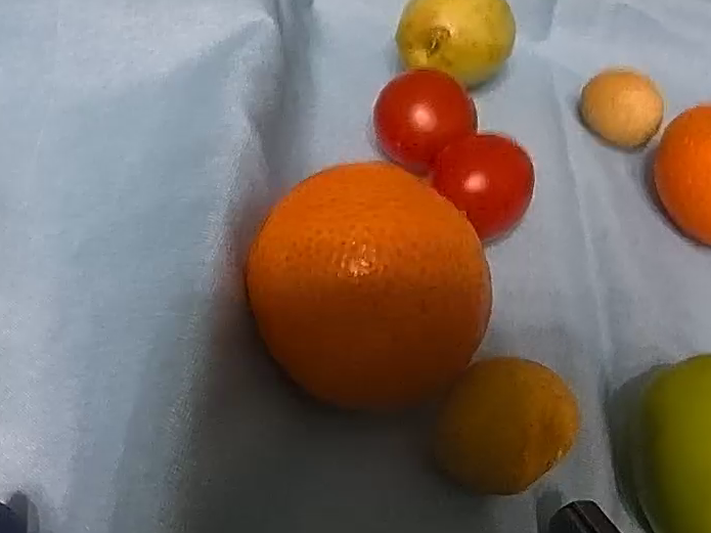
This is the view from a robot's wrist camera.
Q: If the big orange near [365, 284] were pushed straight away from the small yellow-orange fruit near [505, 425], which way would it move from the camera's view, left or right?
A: left
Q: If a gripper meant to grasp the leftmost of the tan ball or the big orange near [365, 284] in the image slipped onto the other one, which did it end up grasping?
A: the tan ball
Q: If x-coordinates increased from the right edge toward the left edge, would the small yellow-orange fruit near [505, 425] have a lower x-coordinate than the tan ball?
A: no
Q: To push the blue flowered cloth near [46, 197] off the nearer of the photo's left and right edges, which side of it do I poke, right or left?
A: right
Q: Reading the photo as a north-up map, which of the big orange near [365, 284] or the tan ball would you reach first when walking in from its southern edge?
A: the big orange
